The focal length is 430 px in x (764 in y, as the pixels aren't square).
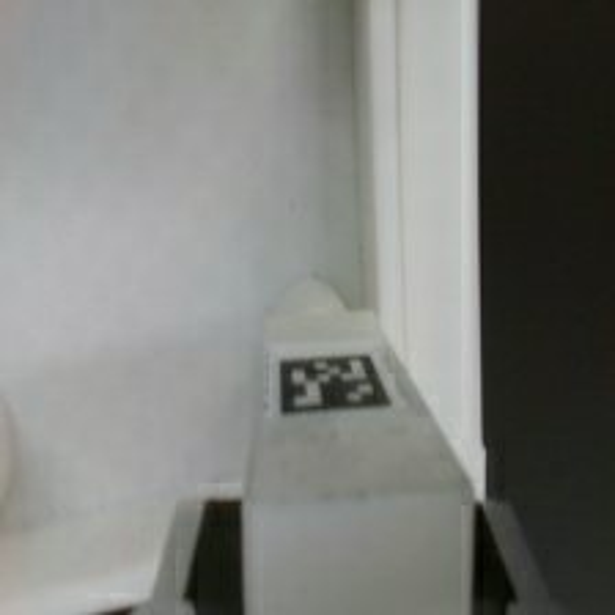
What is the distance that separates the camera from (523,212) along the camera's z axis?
0.148 metres

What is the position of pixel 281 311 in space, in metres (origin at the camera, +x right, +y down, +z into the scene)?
(-0.010, 0.002, 0.140)

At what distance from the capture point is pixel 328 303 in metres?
0.136

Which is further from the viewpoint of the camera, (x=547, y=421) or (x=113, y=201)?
(x=547, y=421)

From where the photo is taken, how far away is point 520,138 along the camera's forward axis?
0.476 ft

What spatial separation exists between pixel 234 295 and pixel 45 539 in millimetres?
77

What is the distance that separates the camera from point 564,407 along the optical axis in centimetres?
15.8

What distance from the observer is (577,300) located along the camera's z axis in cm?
15.4

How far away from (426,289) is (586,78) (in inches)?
2.95

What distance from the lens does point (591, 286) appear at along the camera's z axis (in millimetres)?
153

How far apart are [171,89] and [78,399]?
66 mm

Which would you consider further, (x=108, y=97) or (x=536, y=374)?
(x=536, y=374)

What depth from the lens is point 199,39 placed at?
0.440 feet

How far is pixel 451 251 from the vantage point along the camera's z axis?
0.120 m

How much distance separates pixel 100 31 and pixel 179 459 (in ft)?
0.266

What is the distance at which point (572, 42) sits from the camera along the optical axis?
5.61 inches

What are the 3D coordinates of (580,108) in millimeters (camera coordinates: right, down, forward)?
(90, -37, 145)

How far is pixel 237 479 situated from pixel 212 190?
5.7cm

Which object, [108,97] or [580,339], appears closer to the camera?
[108,97]

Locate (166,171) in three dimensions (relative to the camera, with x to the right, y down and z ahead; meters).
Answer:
(-0.046, -0.024, 0.138)

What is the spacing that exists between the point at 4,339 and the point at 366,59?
0.125 meters
